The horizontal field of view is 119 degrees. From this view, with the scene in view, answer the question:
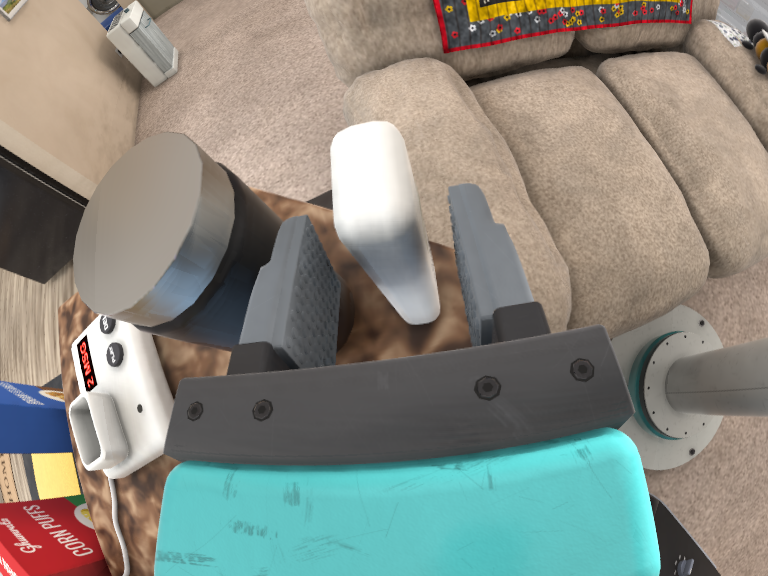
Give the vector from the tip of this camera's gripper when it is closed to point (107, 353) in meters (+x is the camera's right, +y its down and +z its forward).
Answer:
(-0.246, 0.075, 0.128)

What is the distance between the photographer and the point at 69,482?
0.46 m

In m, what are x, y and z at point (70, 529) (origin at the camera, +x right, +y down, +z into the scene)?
(-0.390, 0.301, 0.267)

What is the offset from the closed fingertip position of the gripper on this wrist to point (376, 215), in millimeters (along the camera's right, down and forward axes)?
(-4, -4, -27)

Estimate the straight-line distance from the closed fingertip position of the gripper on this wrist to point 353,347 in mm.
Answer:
138

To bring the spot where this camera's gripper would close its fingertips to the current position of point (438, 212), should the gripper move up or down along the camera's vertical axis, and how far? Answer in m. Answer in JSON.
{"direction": "up", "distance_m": 0.109}

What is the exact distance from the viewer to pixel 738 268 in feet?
1.95

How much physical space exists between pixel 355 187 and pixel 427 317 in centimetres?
13.0

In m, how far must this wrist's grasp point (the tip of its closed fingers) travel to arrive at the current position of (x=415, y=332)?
0.13

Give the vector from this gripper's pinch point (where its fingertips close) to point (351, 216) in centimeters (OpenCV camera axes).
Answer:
(-1.1, -0.4, -2.5)

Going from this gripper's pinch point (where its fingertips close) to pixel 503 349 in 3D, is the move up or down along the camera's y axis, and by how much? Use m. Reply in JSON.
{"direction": "down", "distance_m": 0.028}

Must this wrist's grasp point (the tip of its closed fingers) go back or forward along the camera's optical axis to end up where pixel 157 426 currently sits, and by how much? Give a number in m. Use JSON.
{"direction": "forward", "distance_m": 0.106}

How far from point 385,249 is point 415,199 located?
0.84 inches

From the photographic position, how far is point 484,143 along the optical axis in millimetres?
618

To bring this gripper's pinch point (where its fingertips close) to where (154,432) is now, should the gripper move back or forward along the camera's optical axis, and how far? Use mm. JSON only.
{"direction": "forward", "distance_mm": 104}

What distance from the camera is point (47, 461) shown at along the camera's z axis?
1.593 feet

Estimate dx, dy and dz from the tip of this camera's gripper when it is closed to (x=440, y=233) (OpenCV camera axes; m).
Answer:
(0.090, -0.072, 0.459)

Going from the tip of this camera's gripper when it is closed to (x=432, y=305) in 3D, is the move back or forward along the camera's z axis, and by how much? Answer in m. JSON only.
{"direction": "forward", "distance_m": 0.072}

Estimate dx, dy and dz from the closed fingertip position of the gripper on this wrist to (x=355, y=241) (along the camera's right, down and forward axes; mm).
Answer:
(-10, 3, -22)

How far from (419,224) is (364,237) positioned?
0.87 inches
